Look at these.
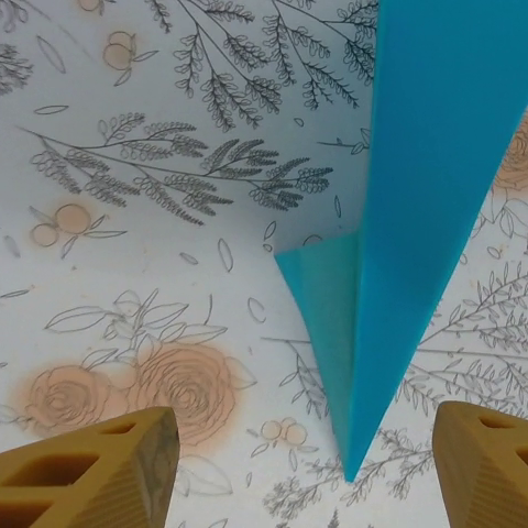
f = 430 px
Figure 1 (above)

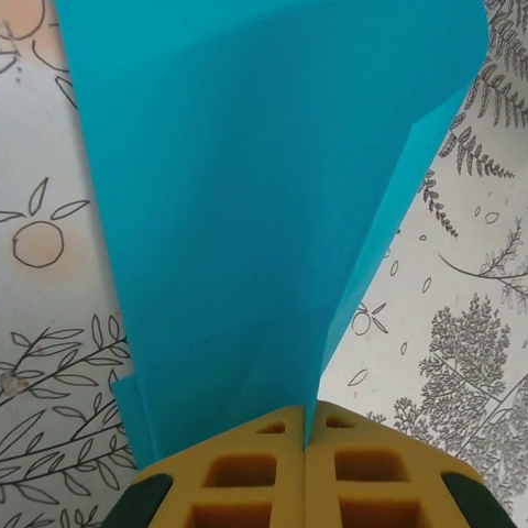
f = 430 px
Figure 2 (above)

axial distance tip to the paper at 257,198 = 0.027m.
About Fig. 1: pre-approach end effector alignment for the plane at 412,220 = Right 0.035m, up 0.024m.
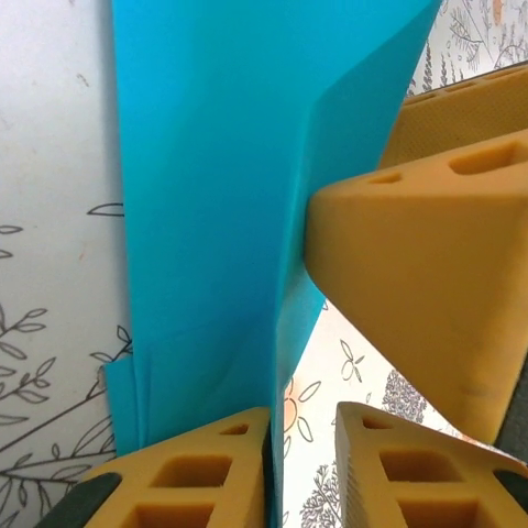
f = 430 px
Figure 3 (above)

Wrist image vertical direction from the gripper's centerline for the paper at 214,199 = Up.
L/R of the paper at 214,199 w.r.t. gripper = Left.
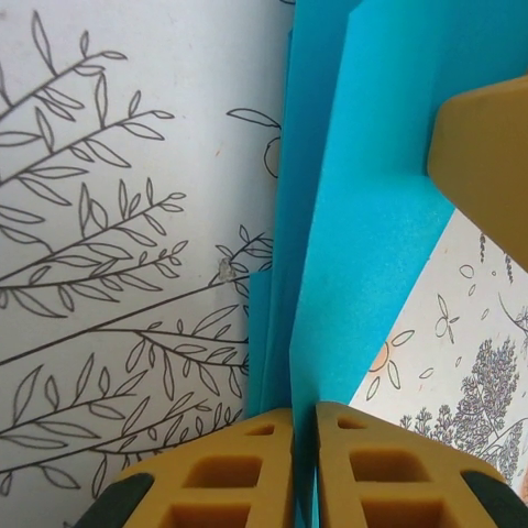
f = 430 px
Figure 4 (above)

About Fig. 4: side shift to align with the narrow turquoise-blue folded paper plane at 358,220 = Right 0.011m.
